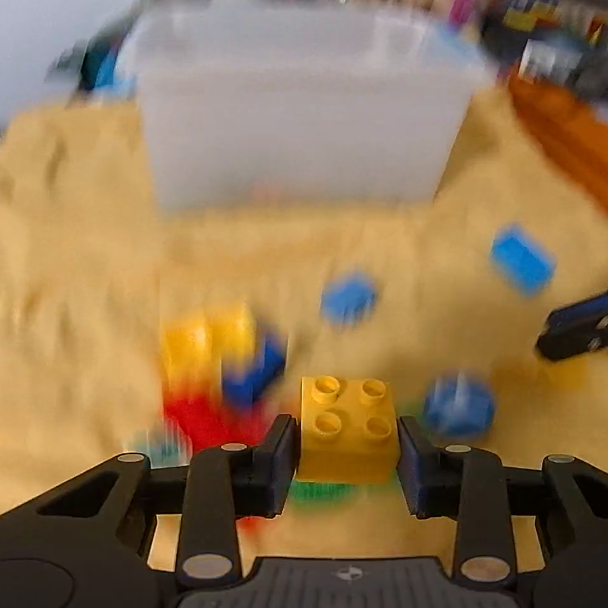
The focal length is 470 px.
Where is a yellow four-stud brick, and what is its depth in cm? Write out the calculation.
Location: (347, 429)
Edge pixels: (346, 484), (352, 379)
Span in pixels = sqrt((352 - 346)^2 + (484 - 379)^2) = 105 px
Real span: about 3.2 cm
Depth = focal length * real span / span in pixels = 470 * 3.2 / 105 = 14.3 cm
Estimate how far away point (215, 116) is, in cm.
28.2
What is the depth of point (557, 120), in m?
0.47
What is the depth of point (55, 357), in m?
0.23
